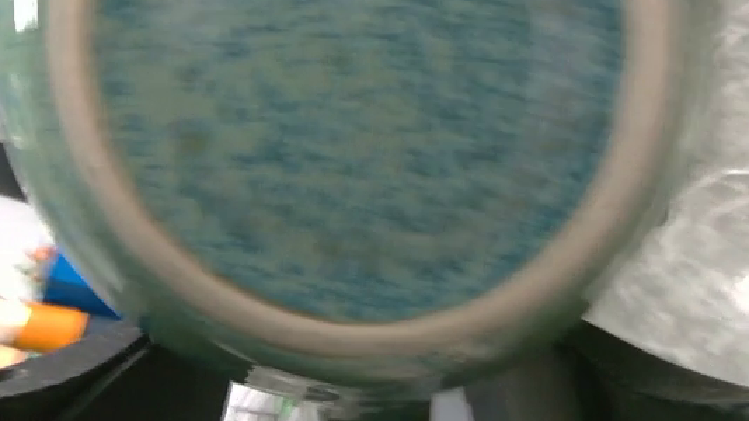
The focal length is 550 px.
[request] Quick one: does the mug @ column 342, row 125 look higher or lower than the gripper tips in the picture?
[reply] The mug @ column 342, row 125 is higher in the picture.
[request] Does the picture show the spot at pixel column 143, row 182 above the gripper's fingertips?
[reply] Yes.
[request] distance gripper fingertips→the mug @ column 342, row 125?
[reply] The gap from the gripper tips to the mug @ column 342, row 125 is around 3.7 in.
